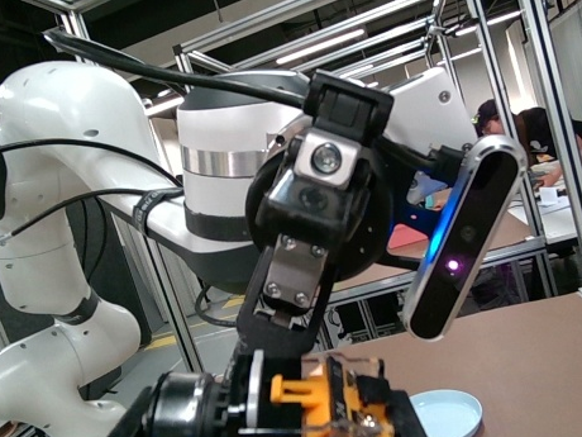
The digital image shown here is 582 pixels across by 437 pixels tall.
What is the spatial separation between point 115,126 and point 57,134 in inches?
1.94

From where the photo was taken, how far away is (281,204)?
0.583 ft

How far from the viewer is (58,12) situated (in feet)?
4.40

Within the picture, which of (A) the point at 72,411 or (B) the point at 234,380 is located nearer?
(B) the point at 234,380

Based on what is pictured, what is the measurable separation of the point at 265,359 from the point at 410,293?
11.5 centimetres

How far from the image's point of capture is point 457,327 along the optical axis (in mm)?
1256

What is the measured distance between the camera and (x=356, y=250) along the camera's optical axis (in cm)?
22.0

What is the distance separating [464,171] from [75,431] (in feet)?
2.44

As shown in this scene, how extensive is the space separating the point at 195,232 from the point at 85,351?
1.716 feet

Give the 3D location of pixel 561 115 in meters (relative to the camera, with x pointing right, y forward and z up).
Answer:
(0.658, 1.165, 0.250)

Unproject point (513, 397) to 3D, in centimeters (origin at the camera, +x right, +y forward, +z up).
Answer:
(41.0, 87.2, -32.9)

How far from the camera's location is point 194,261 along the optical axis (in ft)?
1.16

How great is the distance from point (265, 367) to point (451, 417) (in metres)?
0.84

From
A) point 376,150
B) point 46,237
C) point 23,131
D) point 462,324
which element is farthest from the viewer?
point 462,324

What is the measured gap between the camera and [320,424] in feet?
0.40

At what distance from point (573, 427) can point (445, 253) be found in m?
0.72

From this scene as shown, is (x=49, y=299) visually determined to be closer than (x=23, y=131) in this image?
No

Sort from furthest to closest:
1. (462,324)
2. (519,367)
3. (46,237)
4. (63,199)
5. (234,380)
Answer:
(462,324), (519,367), (46,237), (63,199), (234,380)

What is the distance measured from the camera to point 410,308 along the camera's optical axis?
0.23 metres

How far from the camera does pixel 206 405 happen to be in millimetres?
130

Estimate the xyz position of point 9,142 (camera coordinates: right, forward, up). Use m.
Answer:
(-0.269, 0.479, 0.072)

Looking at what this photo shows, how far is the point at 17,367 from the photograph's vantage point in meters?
0.71
